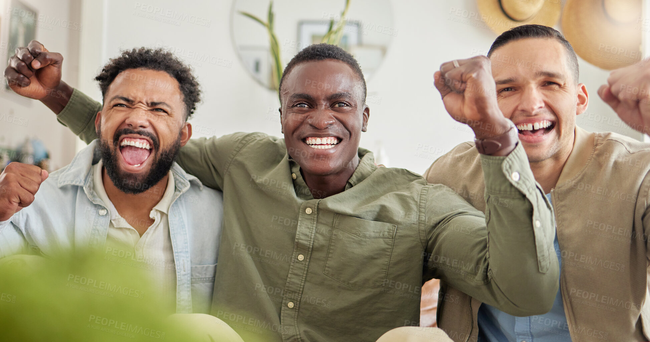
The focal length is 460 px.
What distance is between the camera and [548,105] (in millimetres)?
1177

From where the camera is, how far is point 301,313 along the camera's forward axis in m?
1.19

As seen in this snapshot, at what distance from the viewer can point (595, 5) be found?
9.00 ft

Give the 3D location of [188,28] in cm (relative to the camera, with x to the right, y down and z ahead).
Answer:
(-88, -92, 296)

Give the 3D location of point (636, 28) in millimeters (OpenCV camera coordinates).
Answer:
(1861, -851, 2752)

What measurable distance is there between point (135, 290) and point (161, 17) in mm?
3102

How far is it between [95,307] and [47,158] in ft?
9.69

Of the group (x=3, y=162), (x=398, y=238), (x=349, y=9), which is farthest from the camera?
(x=349, y=9)

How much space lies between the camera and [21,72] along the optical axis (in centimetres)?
131

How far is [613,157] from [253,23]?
232 cm

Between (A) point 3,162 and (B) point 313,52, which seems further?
(A) point 3,162

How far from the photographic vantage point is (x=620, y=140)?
3.84 ft

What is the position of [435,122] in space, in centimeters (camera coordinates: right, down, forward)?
(70, -31, 294)

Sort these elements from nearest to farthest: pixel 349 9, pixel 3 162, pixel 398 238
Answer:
pixel 398 238
pixel 3 162
pixel 349 9

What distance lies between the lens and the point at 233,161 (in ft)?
4.61

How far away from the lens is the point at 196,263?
1.32 metres

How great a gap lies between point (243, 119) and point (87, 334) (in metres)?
2.83

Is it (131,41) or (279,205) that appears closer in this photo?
(279,205)

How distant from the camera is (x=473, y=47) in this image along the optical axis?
9.62ft

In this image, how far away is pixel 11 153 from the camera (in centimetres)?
252

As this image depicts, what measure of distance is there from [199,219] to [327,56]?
23.9 inches

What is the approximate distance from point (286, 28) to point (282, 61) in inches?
9.5

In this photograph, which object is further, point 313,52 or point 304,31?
point 304,31
